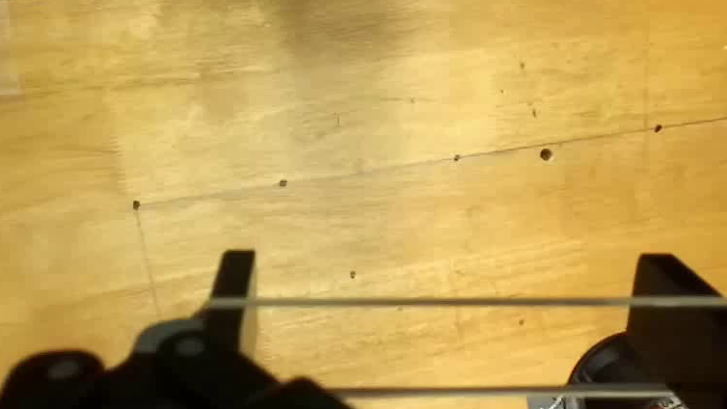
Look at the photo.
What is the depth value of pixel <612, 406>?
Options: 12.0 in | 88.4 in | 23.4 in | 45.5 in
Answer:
23.4 in
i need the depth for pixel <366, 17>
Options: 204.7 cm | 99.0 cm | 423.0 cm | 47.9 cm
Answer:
47.9 cm
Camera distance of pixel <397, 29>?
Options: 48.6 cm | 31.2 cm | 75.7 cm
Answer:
48.6 cm
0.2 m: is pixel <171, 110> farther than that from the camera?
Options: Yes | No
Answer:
Yes
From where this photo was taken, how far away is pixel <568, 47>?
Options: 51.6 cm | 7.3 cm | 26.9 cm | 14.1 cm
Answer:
51.6 cm
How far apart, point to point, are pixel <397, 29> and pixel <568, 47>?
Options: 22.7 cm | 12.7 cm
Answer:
12.7 cm
